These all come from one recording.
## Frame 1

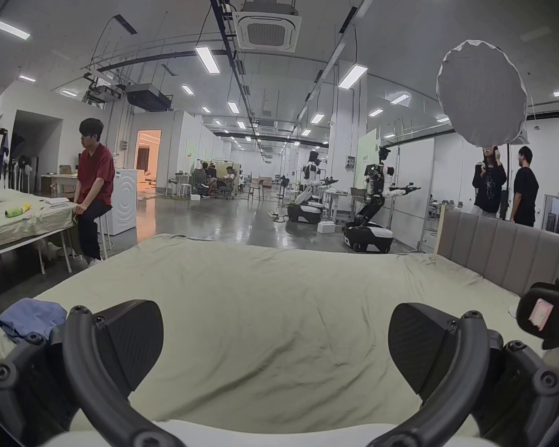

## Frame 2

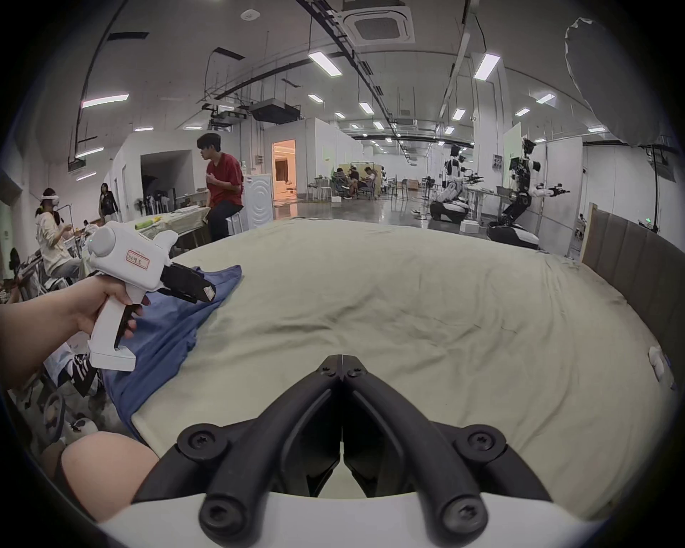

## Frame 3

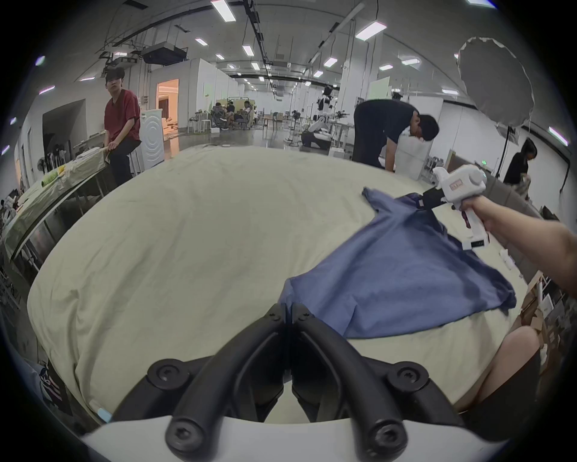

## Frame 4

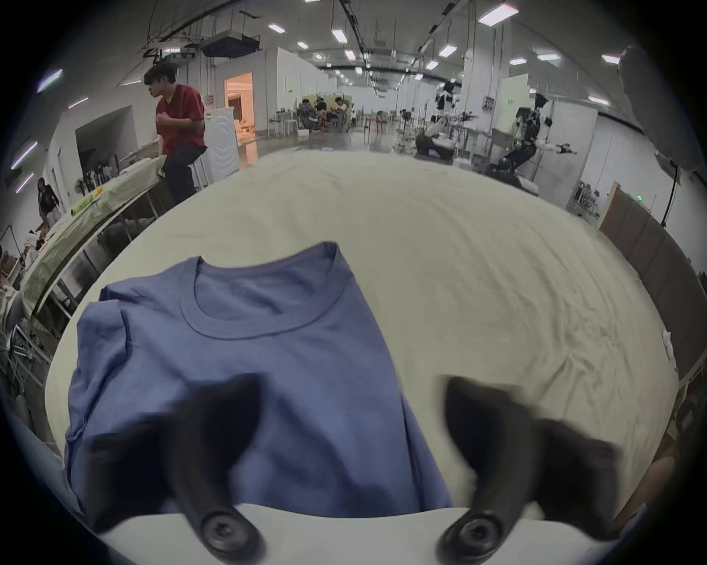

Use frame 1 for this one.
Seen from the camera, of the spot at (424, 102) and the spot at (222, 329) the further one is the spot at (424, 102).
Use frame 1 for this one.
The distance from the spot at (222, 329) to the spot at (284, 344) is 0.5 feet.
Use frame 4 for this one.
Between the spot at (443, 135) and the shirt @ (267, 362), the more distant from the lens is the spot at (443, 135).
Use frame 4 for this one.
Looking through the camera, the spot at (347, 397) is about 0.4 feet away.
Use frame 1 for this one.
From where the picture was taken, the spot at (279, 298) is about 2.2 feet away.
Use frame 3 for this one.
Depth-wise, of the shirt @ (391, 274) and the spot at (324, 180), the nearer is the shirt @ (391, 274).
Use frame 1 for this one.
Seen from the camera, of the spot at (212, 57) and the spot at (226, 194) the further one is the spot at (226, 194).
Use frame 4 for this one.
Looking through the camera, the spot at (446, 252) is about 0.8 feet away.
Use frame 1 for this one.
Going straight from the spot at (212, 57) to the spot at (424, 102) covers 28.0 feet.
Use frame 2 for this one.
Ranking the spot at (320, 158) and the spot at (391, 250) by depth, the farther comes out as the spot at (320, 158).
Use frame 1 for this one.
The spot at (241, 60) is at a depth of 18.8 feet.
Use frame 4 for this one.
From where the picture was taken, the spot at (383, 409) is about 0.4 feet away.
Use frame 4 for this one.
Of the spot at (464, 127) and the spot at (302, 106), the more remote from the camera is the spot at (302, 106).
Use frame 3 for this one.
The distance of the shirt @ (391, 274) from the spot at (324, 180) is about 1.4 feet.
